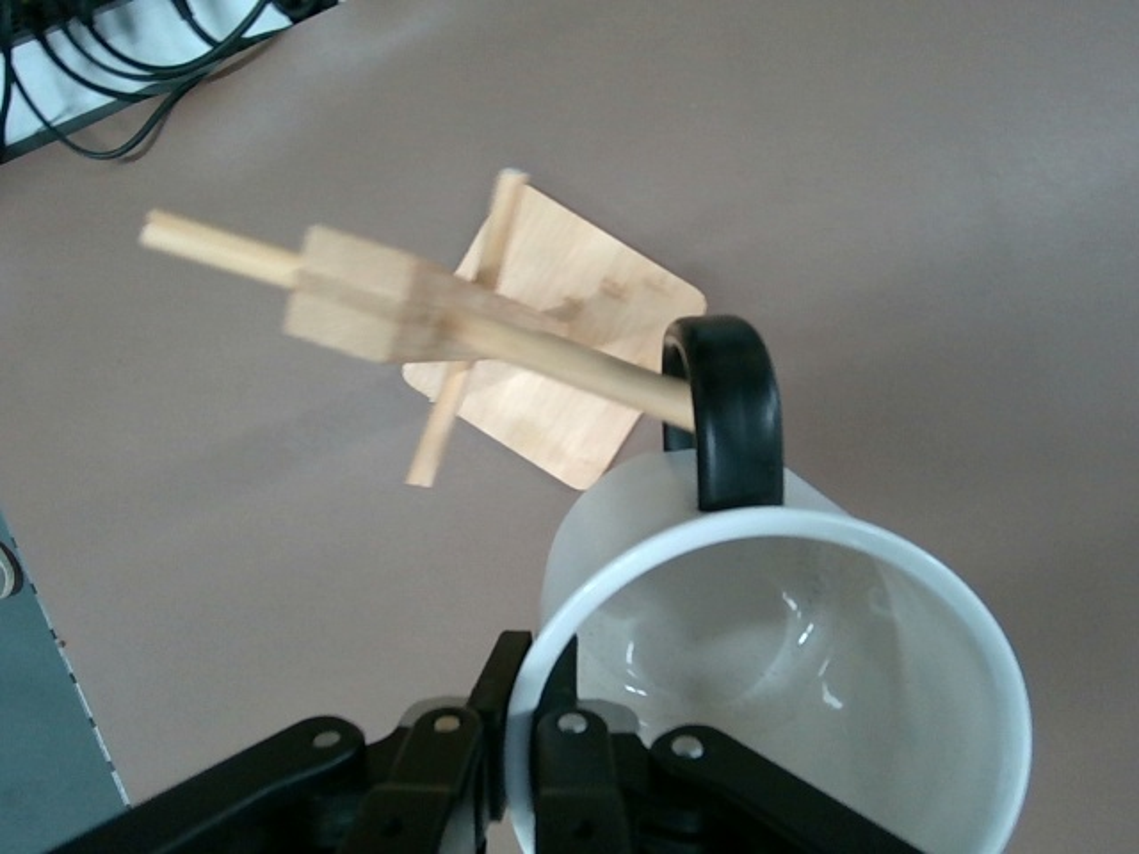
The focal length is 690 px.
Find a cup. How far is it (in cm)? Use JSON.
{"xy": [769, 618], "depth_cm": 20.5}
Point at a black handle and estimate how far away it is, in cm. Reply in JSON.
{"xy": [718, 354], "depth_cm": 13.4}
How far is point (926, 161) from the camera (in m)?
0.451
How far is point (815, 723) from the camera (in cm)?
18.8
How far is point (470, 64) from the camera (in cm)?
47.5
